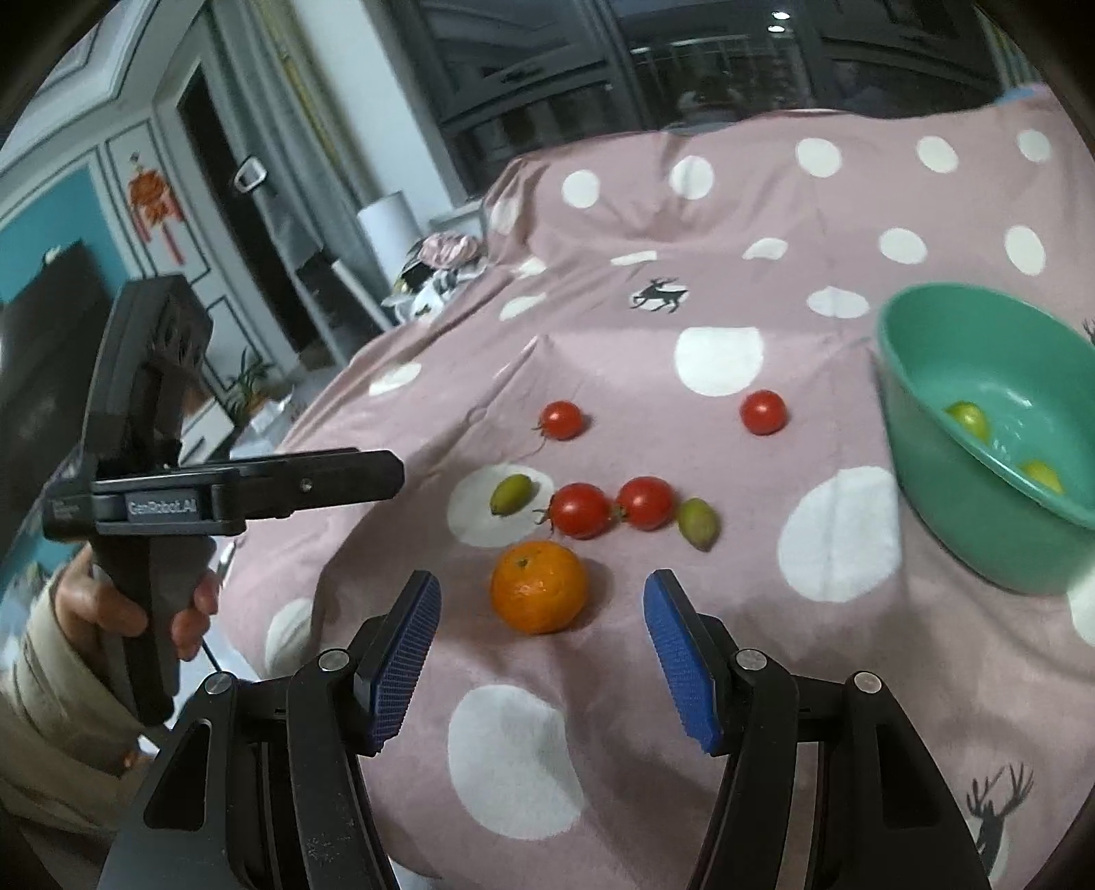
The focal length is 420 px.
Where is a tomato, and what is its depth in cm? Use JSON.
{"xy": [648, 502], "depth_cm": 20.5}
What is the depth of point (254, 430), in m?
0.929
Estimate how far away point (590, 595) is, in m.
0.196
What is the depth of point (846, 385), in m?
0.206
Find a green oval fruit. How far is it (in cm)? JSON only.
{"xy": [701, 526], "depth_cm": 19.1}
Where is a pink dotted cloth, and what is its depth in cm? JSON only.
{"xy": [663, 276], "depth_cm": 48.0}
